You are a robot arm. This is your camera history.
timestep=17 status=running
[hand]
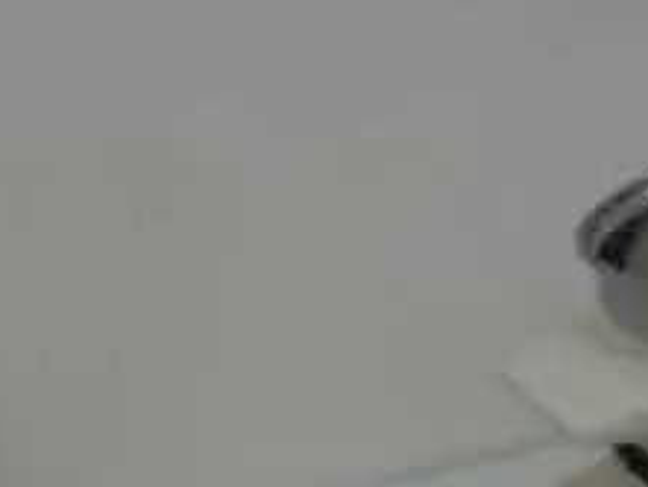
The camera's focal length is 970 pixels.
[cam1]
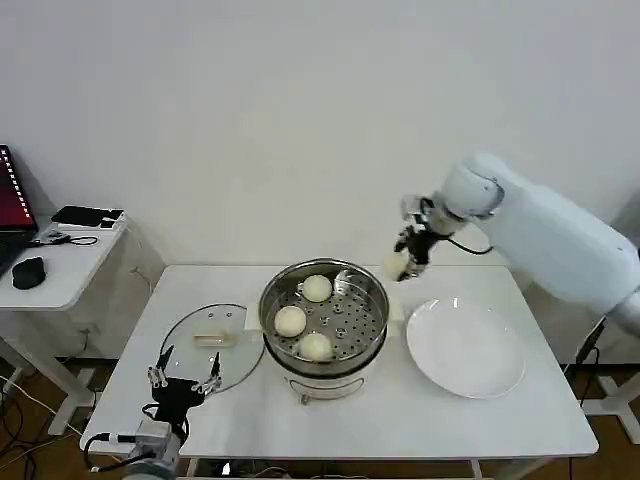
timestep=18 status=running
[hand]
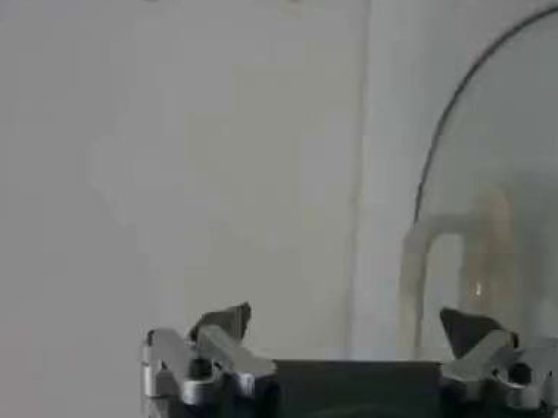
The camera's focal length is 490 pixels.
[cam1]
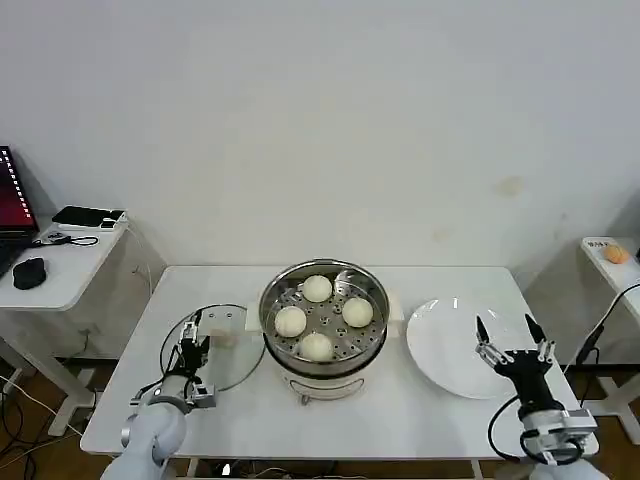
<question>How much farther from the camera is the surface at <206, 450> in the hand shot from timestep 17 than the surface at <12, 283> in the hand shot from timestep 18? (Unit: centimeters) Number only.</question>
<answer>16.8</answer>
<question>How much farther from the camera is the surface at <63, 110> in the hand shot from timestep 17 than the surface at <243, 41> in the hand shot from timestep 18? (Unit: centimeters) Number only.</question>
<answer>13.8</answer>
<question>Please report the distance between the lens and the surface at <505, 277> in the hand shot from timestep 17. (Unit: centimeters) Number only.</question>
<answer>67.6</answer>
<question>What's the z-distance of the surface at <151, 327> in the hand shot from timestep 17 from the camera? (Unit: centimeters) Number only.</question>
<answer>67.5</answer>
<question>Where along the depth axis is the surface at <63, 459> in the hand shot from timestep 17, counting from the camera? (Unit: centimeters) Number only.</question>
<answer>69.3</answer>
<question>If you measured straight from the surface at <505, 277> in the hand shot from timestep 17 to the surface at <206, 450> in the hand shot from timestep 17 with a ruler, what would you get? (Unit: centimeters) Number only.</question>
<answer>24.5</answer>
